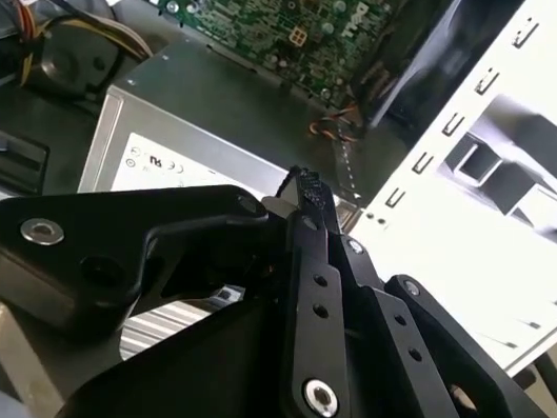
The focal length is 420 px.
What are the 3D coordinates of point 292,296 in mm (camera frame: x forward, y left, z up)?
(82, -3, -17)

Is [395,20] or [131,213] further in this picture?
[395,20]

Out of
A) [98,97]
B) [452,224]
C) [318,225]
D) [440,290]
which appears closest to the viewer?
[318,225]

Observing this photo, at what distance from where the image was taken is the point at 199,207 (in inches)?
3.90

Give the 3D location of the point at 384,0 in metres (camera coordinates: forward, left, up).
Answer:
(0.302, -0.078, 0.153)

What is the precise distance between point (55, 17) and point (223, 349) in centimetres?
33.8

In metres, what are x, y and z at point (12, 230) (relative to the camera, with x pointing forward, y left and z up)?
(0.069, 0.044, -0.003)

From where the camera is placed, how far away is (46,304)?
66 millimetres

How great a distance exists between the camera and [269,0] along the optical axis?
305mm

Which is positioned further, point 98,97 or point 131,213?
point 98,97

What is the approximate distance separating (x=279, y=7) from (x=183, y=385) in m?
0.301

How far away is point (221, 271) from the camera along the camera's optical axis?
106 mm

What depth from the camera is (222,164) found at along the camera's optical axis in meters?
0.218

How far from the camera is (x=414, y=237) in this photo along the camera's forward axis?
423 millimetres

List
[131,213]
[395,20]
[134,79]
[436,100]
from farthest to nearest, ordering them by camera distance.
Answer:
1. [395,20]
2. [134,79]
3. [436,100]
4. [131,213]

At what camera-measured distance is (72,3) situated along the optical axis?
1.059ft

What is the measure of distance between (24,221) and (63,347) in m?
0.023

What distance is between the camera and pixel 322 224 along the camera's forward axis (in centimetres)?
12.3

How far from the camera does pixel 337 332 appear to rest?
78mm

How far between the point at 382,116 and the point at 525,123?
22.5cm

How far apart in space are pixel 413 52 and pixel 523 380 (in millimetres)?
2034

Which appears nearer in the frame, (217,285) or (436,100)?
(217,285)

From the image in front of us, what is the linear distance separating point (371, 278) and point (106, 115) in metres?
0.160
